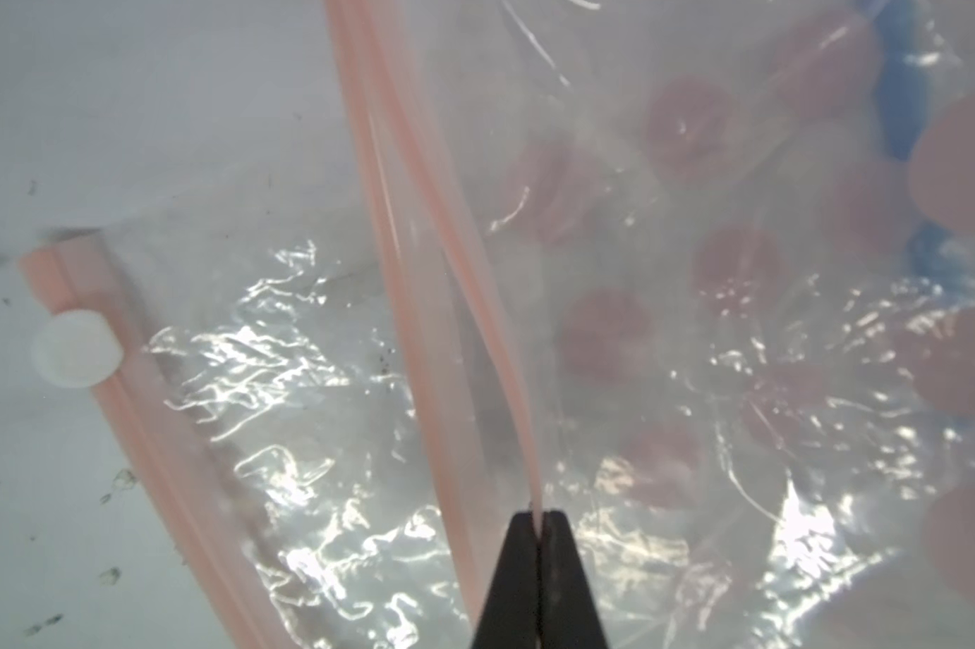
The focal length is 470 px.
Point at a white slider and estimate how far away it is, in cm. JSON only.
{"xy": [75, 351], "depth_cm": 10.7}
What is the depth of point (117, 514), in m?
0.112
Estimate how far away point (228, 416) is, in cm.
11.0
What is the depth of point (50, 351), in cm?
10.6
